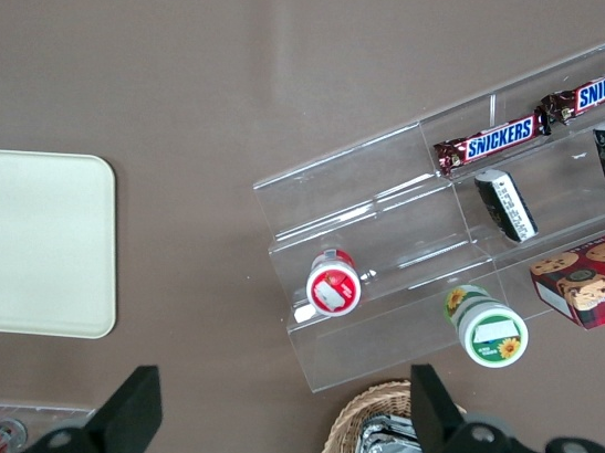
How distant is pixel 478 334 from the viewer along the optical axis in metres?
0.342

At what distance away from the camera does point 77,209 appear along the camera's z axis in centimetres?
60.9

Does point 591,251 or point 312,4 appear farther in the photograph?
point 312,4

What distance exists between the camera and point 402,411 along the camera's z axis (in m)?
0.602

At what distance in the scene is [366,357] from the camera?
51.2 centimetres

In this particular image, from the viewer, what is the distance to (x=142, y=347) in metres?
0.631

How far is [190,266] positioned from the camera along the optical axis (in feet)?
1.985

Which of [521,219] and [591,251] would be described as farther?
[521,219]

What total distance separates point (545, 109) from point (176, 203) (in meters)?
0.463

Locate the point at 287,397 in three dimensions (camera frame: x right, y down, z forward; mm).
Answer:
(-21, 240, 623)

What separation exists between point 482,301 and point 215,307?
1.222ft

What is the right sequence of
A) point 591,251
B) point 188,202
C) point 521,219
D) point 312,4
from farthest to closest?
point 188,202
point 312,4
point 521,219
point 591,251

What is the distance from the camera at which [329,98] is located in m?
0.555

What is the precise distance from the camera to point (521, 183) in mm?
548

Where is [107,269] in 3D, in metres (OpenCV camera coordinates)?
(-0.267, 0.058, 0.615)

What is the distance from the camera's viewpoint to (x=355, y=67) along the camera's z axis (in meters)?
0.546

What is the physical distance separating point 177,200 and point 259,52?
8.68 inches

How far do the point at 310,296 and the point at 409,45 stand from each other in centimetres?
34.0

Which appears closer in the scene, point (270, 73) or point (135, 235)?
point (270, 73)

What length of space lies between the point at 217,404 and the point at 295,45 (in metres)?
0.501

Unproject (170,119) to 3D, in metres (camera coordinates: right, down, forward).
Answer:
(-0.171, -0.139, 0.577)

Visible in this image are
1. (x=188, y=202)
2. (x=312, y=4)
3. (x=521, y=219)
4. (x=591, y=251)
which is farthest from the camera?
(x=188, y=202)

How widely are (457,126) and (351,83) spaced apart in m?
0.144
